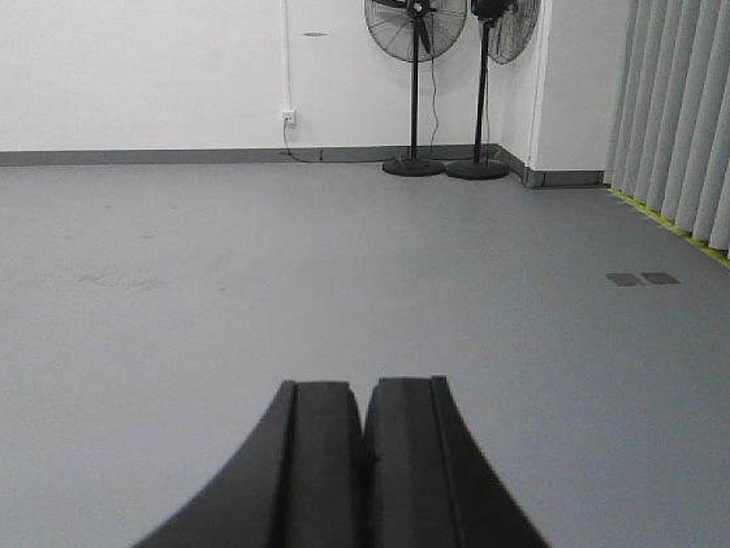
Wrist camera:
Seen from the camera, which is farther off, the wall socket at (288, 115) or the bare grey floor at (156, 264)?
The wall socket.

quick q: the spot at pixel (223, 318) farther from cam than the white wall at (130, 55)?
Nope.

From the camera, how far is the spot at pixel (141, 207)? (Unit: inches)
127.3 inches.

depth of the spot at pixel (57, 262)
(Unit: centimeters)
258.3 centimeters.

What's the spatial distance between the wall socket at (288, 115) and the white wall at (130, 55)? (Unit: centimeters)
98.1 centimeters.

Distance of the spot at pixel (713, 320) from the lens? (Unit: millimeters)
2127 millimeters.

